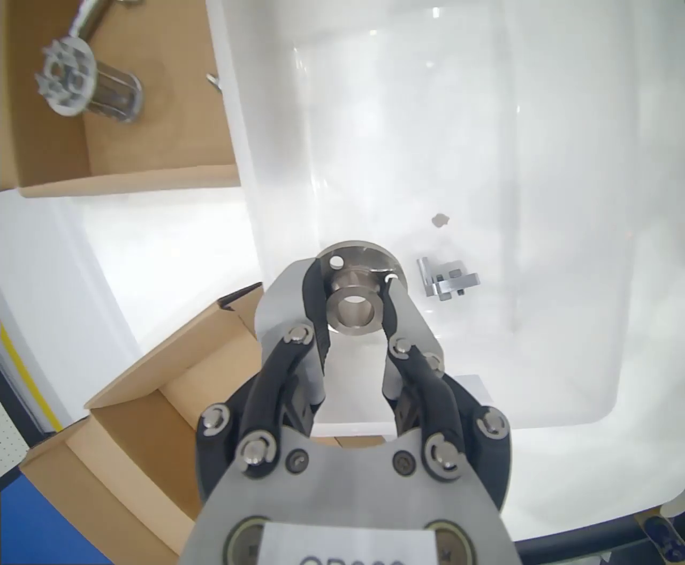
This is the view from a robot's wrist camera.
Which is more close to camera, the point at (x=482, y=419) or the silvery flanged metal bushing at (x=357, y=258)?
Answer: point at (x=482, y=419)
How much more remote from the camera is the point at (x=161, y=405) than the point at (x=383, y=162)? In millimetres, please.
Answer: 87
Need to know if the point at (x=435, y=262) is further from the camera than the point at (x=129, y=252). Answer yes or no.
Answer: no
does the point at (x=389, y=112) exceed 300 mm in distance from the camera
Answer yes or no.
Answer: no
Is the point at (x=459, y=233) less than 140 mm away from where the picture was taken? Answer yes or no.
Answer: no
